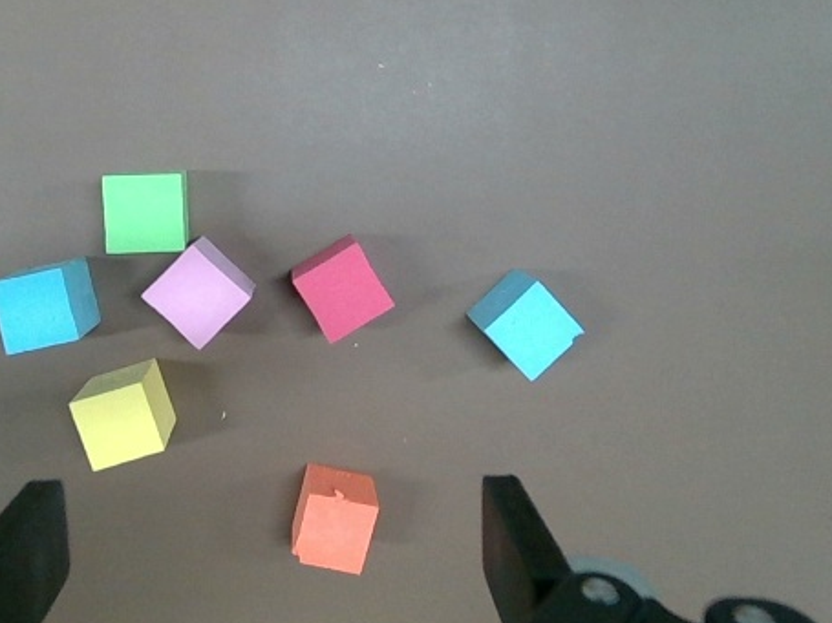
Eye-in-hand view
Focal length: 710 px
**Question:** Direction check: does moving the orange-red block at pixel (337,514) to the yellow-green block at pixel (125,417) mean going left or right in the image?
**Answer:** left

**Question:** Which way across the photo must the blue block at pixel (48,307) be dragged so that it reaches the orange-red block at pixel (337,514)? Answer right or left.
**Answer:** right

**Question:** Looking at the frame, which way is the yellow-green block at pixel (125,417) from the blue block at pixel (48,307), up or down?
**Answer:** down

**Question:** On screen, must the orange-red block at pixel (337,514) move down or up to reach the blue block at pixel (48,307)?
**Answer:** up

